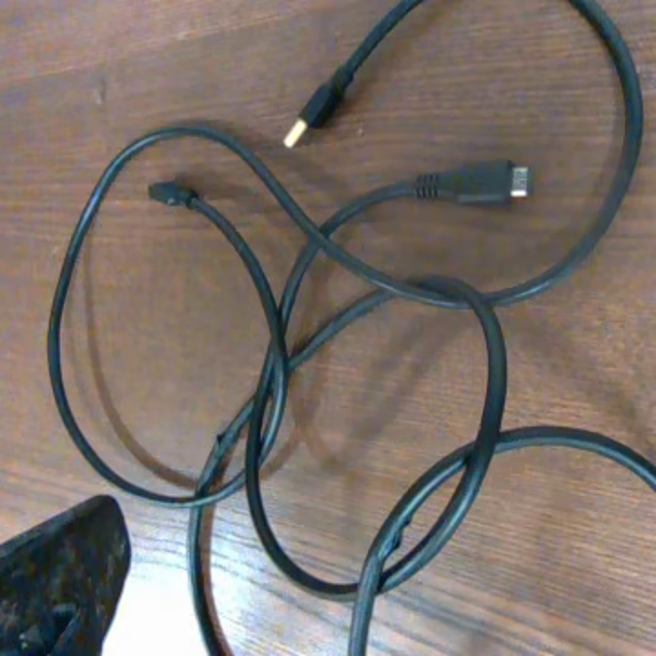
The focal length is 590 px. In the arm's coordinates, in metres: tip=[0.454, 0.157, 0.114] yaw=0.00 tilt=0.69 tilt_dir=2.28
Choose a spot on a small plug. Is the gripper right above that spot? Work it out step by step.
Small plug: at (485, 183)
Where the gripper would land: (582, 455)
Gap right in the picture ~ -0.032 m
Gap up in the picture ~ 0.095 m
Picture right, in the arm's axes = (cos(yaw), sin(yaw)) = (cos(0.00), sin(0.00)) = (1.000, 0.000)
Picture up, in the arm's axes = (-sin(yaw), cos(yaw)) = (0.000, 1.000)
Move = gap right * picture right + gap up * picture up = -0.032 * (1.000, 0.000) + 0.095 * (0.000, 1.000) = (-0.032, 0.095) m
Goal = tip + move = (0.454, 0.157) + (-0.032, 0.095) = (0.422, 0.252) m
Distance to move = sqrt((-0.032)**2 + 0.095**2) = 0.100 m
Lined up (within 0.02 m)? 0.100 >= 0.02, so no
